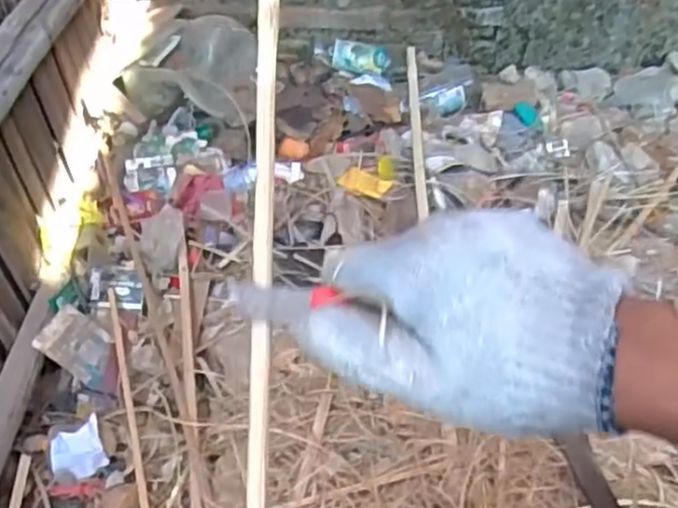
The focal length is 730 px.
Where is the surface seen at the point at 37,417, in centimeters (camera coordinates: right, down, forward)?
(-39.2, 21.3, 95.8)

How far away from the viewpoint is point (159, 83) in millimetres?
1245

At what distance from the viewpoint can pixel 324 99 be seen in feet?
4.193

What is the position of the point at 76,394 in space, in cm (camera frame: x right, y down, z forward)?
(-33.4, 18.0, 93.7)

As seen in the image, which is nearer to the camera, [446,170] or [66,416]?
[66,416]

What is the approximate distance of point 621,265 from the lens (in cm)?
106.6

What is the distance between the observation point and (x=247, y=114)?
4.081 ft

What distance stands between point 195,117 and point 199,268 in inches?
12.73

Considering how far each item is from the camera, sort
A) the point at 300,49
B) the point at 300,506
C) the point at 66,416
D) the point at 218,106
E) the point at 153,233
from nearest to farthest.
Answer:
the point at 300,506, the point at 66,416, the point at 153,233, the point at 218,106, the point at 300,49

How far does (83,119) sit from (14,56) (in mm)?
324

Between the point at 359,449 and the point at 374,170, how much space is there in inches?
18.46

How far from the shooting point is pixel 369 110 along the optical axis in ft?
4.147

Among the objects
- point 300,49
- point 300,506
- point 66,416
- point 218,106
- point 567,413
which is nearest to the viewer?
point 567,413

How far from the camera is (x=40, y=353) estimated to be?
932 mm

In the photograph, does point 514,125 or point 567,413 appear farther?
point 514,125

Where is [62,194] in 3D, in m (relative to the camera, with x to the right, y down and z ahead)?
(-0.423, -0.091, 1.122)

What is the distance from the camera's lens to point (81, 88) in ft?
3.946

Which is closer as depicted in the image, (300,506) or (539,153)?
(300,506)

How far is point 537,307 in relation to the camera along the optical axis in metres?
0.294

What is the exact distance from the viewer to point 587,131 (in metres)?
1.266

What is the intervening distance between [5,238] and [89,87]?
1.182 feet

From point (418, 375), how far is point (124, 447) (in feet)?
2.357
